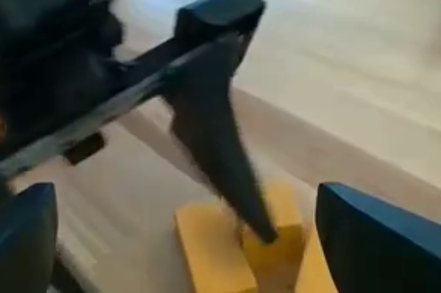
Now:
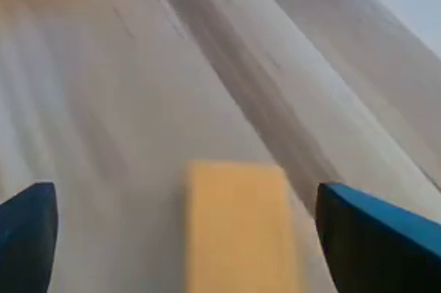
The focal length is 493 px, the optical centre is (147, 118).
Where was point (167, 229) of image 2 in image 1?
[171, 248]
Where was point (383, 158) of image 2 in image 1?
[270, 175]
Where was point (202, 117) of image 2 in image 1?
[169, 188]
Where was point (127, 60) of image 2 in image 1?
[116, 172]
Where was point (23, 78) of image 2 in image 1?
[61, 202]
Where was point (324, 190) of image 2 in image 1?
on the gripper
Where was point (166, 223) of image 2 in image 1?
[169, 246]
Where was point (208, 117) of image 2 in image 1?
[172, 187]
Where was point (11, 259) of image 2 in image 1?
on the gripper
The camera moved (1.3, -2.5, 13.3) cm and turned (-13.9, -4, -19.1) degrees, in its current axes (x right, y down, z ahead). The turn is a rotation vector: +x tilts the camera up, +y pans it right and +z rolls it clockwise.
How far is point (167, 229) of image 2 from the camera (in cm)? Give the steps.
In image 1: (171, 248)
Lens distortion: small
Corrected for the turn = (171, 248) rotated by (13.9, 4, 19.1) degrees = (181, 134)
Parallax in y = 134 - 229 = -95 px
Pixels from centre = 134 - 118 = 16 px
Depth = (focal length * move down - pixels from centre * move ahead) / parallax = (493 * (-2.5) - 16 * 13.3) / (-95) = (-1232.5 - 212.8) / (-95) = -1445.3 / (-95) = 15.2 cm
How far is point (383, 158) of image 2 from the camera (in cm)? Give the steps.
In image 1: (270, 175)
Lens distortion: small
Corrected for the turn = (270, 175) rotated by (13.9, 4, 19.1) degrees = (300, 100)
Parallax in x = 300 - 383 = -83 px
Pixels from centre = 300 - 147 = 153 px
Depth = (focal length * move right - pixels from centre * move ahead) / parallax = (493 * 1.3 - 153 * 13.3) / (-83) = (640.9 - 2034.9) / (-83) = -1394 / (-83) = 16.8 cm
